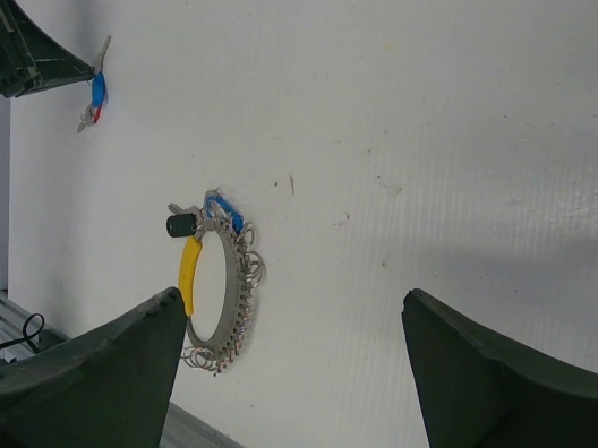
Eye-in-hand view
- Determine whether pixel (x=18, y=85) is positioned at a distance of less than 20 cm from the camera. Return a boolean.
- False
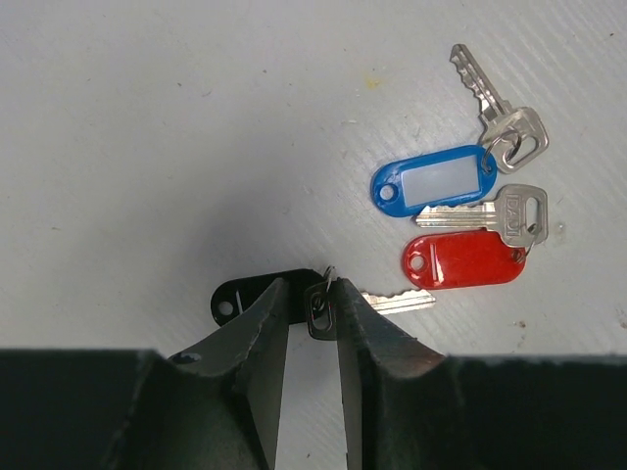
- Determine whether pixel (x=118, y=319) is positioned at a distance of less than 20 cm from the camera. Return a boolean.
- True
